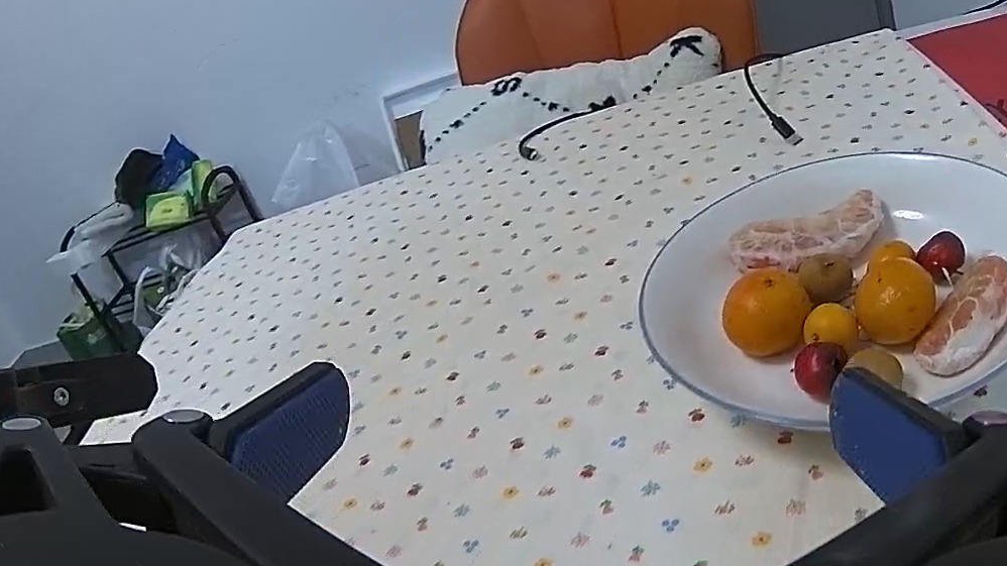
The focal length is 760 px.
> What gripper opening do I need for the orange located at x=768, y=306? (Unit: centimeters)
Looks like 3.9 cm.
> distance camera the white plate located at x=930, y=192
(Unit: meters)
0.384 m.
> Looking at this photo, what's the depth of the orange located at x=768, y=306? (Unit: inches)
I'd say 13.2 in.
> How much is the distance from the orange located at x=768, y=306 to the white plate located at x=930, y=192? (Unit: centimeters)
~12.7 cm
